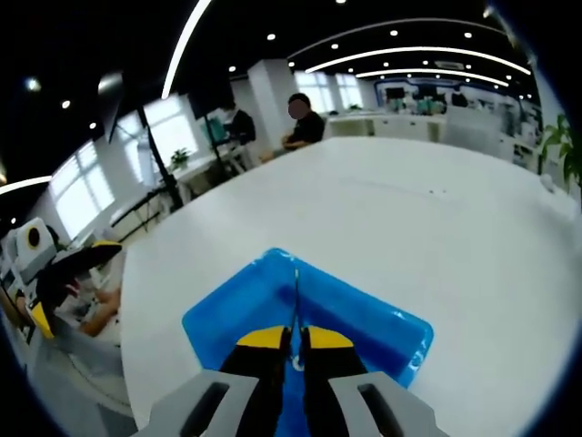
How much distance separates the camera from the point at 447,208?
0.26m

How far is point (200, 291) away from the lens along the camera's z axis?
0.25m

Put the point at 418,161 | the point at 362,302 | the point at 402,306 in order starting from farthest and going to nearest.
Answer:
the point at 418,161 > the point at 402,306 > the point at 362,302

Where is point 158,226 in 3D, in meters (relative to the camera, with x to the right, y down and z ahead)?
(-0.476, -0.024, 0.561)

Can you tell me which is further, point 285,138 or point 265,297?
point 285,138

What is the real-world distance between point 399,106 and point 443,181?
5138mm

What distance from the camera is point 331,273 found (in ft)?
0.74

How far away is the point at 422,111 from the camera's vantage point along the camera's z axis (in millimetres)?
3341

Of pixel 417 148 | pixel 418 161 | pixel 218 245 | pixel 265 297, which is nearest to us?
pixel 265 297

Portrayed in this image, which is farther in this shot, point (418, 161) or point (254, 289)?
point (418, 161)

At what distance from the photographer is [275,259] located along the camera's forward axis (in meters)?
0.20

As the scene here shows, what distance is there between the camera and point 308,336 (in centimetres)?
8.9

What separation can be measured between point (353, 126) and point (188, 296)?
3.50 m

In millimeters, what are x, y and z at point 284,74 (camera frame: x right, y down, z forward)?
(-187, -3188, 2901)

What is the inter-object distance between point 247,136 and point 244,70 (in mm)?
2635

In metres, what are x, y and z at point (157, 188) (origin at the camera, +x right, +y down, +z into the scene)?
(-0.524, -0.174, 0.597)

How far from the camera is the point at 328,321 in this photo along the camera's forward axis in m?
0.17

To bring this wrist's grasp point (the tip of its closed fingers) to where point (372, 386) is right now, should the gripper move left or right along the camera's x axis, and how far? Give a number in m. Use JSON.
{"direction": "right", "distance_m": 0.022}

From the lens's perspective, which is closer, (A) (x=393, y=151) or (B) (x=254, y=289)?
(B) (x=254, y=289)

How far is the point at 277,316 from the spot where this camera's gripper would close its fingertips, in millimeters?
73

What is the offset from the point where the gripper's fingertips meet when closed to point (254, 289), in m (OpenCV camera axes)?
(-0.045, -0.002, 0.069)

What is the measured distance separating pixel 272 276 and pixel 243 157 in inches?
89.81

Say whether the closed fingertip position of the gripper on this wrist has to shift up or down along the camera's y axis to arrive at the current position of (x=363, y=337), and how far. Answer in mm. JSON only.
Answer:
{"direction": "down", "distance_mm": 29}

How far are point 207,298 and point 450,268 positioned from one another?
27.3 cm

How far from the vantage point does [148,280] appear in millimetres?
301

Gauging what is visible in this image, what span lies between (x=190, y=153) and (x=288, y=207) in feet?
13.10

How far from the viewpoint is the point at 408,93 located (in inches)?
130.42
